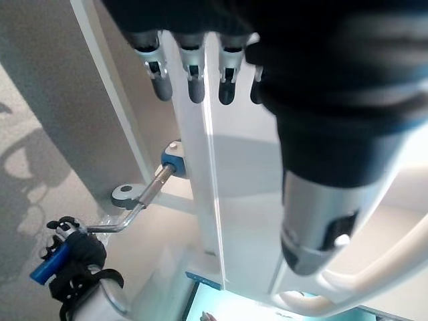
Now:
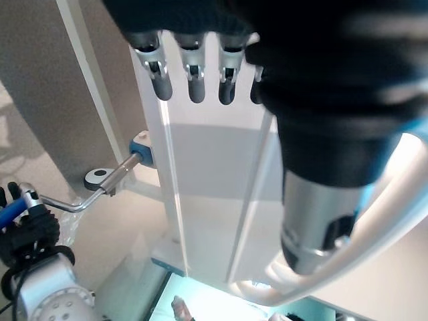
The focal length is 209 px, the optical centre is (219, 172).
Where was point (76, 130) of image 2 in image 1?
[101, 148]
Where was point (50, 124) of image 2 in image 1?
[77, 144]
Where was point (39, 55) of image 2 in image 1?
[63, 78]
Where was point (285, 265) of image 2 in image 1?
[337, 272]
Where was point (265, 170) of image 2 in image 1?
hidden
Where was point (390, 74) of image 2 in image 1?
on the gripper
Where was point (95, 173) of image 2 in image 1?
[121, 189]
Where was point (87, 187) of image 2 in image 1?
[114, 204]
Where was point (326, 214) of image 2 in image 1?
on the gripper
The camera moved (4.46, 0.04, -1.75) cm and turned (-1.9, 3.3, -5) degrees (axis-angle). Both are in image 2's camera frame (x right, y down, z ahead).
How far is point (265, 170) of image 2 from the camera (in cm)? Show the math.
Match in image 1: hidden, so can't triangulate
Estimated depth ≈ 25.3 cm
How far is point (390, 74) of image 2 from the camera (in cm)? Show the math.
Match in image 1: it moves with the camera, so can't triangulate
Estimated depth ≈ 4.5 cm
